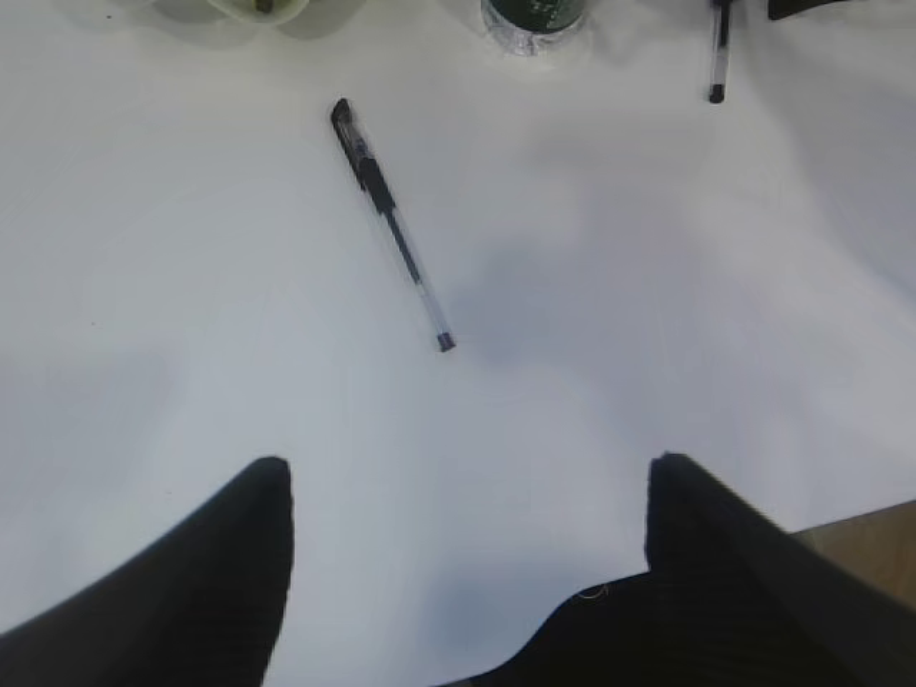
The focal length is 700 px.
What's the forward offset of the pen at column 354, row 146 from the fingertips along the tool axis, in mm?
293 millimetres more.

How far to the side of the end effector does the pen at column 354, row 146 lie, in mm?
Looks like 62 millimetres to the left.

